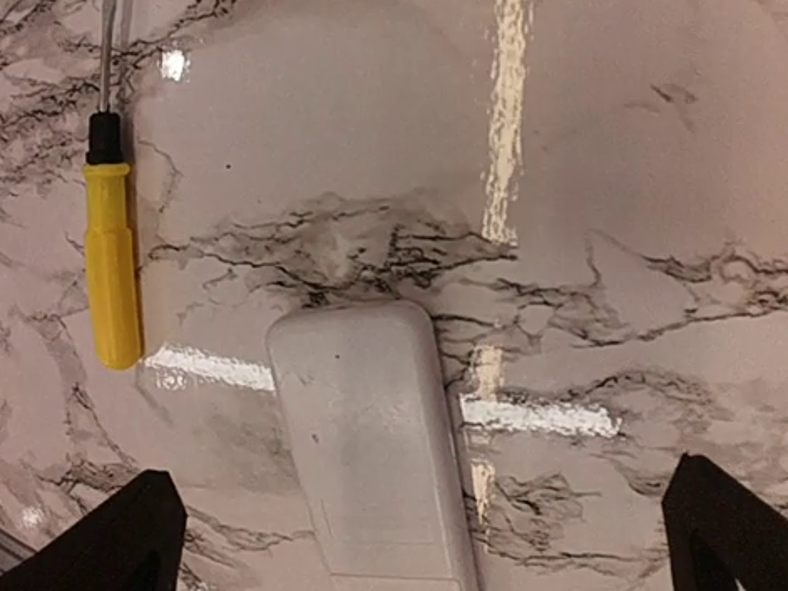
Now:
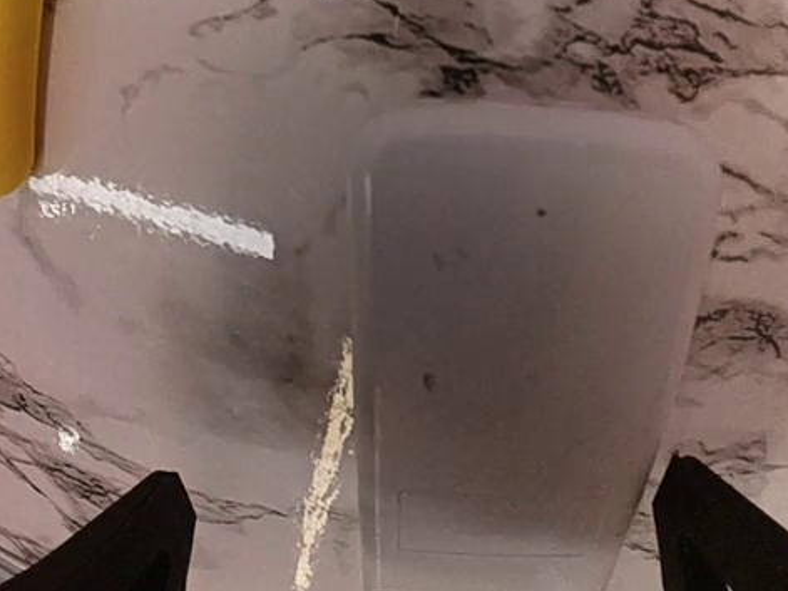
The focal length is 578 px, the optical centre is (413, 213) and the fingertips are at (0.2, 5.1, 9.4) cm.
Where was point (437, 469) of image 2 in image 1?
[333, 487]
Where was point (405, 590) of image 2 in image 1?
[346, 571]
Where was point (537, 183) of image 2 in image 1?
[333, 343]
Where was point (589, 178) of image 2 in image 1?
[353, 339]
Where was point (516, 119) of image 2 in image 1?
[326, 315]
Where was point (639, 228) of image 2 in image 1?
[383, 358]
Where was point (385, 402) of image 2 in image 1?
[300, 451]
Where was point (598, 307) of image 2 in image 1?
[376, 396]
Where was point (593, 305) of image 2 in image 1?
[373, 396]
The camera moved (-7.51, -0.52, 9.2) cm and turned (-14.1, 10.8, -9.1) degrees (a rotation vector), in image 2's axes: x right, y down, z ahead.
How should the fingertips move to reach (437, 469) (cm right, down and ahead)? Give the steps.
Same point in image 1: (333, 487)
Lens distortion: too large to triangulate
Estimated depth ≈ 9.1 cm
Right of the camera ≈ 0.4 cm
Down from the camera ≈ 4.3 cm
Offset = (right, down, depth) - fingertips = (0.4, 4.3, 9.1) - (0.2, 5.1, 9.4) = (0.2, -0.8, -0.3) cm
Would closing now pinch that exact spot? yes
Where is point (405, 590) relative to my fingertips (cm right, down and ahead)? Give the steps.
Same point in image 1: (346, 571)
Lens distortion: too large to triangulate
Estimated depth ≈ 10.5 cm
Right of the camera ≈ -0.2 cm
Down from the camera ≈ 8.0 cm
Offset = (right, down, depth) - fingertips = (-0.2, 8.0, 10.5) - (0.2, 5.1, 9.4) = (-0.4, 2.9, 1.1) cm
Would closing now pinch that exact spot? no
